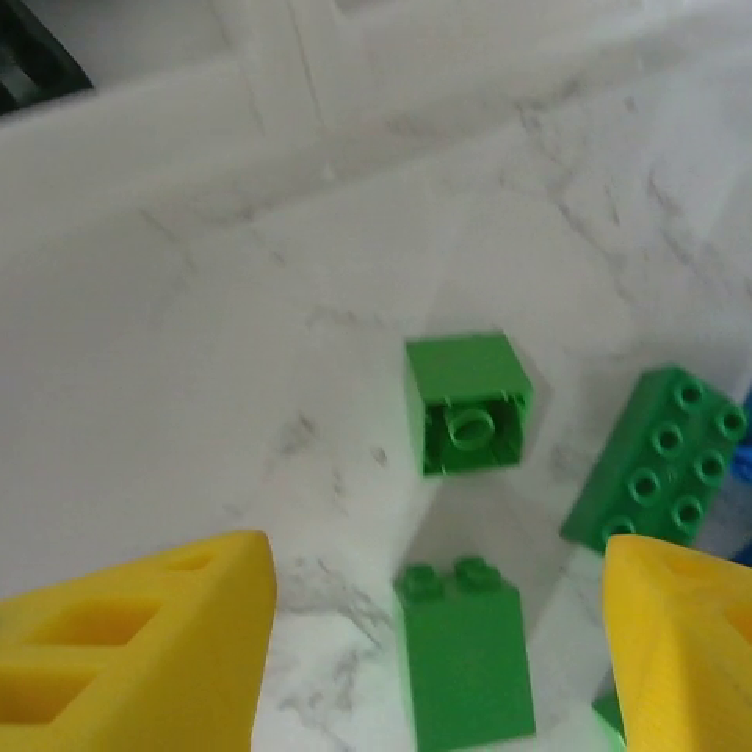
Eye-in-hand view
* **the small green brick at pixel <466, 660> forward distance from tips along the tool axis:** 33 millimetres
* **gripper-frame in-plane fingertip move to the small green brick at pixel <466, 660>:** Right by 7 millimetres, down by 69 millimetres
